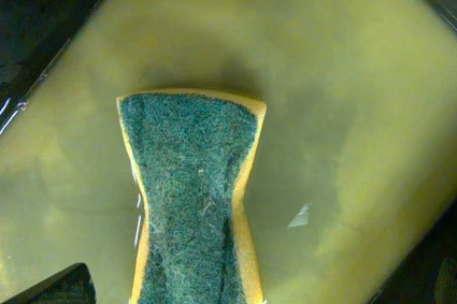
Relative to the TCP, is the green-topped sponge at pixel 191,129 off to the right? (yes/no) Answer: no
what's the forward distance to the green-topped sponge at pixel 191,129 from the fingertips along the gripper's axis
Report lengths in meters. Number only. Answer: 0.038
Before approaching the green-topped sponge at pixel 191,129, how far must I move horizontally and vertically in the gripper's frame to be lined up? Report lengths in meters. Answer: left by 0.024, up by 0.029
